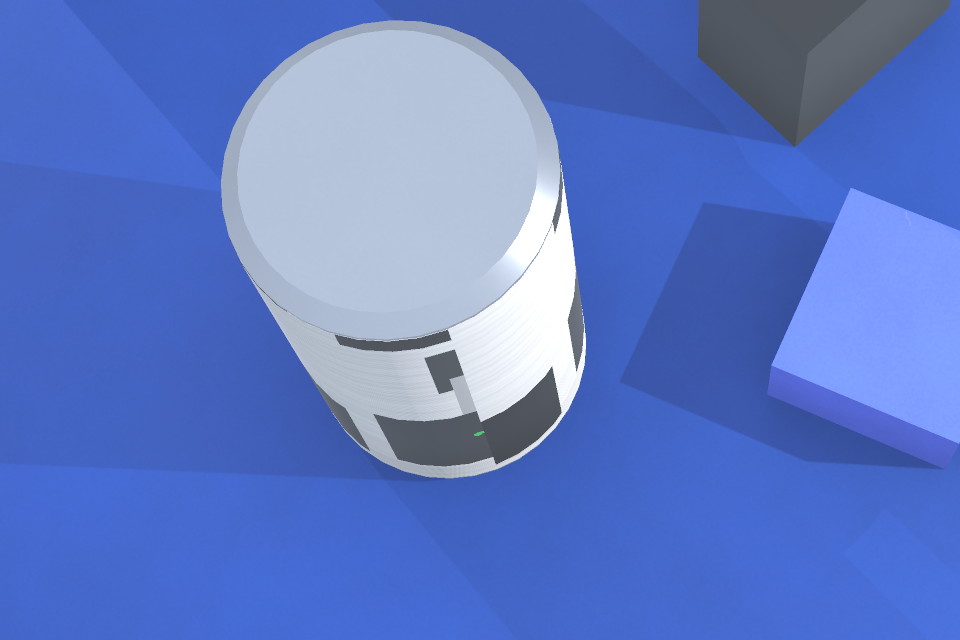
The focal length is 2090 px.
> I need to know which of the block at [880, 331] and the can at [413, 242] is farther from the camera.
The block
> Can you tell how far point [301, 375] is from the camera? Give it in m.
0.516m
> distance from point [589, 364] to the can at [413, 242]? Give it in m.
0.126m
> I need to know which is nearer the camera, point [291, 301] or point [26, 466].
Point [291, 301]
> What's the camera depth reading for point [521, 188]? Give it in m.
0.395m
> between point [589, 364] and point [552, 239] which is further from camera
Point [589, 364]
